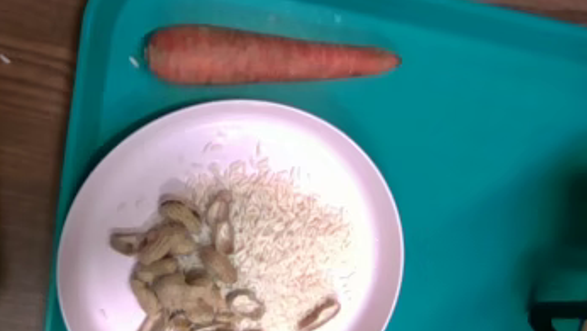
**Question:** Looking at this photo, is pixel (x=479, y=263) or pixel (x=306, y=70) farther from where the picture was taken?
**Answer:** pixel (x=479, y=263)

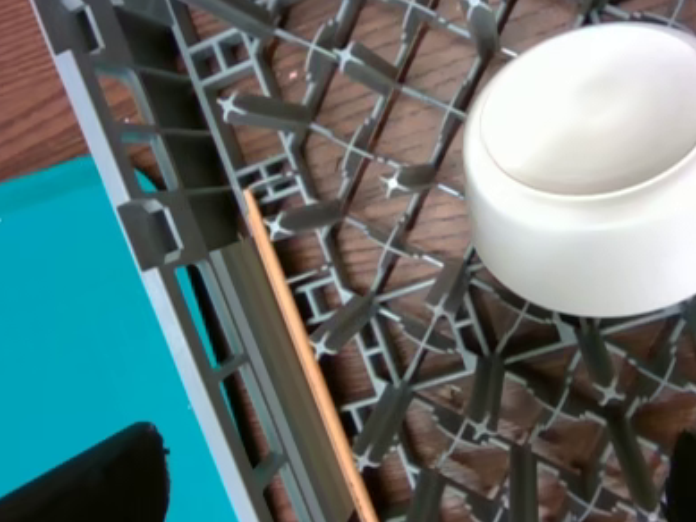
**Question:** Looking at this photo, is pixel (x=77, y=226) or pixel (x=462, y=197) farther from where the picture was taken?
**Answer:** pixel (x=77, y=226)

